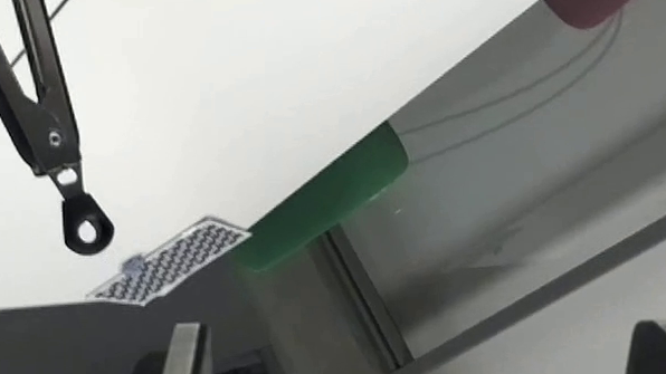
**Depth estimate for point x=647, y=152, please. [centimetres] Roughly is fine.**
Looks like 200 centimetres.

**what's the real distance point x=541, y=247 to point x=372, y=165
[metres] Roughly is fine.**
About 0.80 metres apart.

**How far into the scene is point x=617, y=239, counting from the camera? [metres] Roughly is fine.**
2.03 metres from the camera.

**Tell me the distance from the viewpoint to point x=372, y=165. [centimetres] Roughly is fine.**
I'd say 152 centimetres.

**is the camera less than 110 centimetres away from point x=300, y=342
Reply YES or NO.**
NO

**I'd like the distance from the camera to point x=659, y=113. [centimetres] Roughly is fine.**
Point x=659, y=113 sits about 198 centimetres away.

